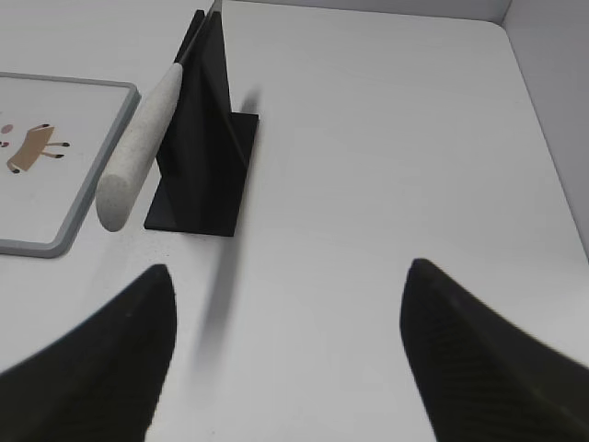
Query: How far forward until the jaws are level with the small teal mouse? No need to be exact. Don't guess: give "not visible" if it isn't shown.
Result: not visible
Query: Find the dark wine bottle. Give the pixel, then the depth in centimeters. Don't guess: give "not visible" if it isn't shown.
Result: not visible
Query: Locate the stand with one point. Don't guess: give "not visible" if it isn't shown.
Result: (203, 138)
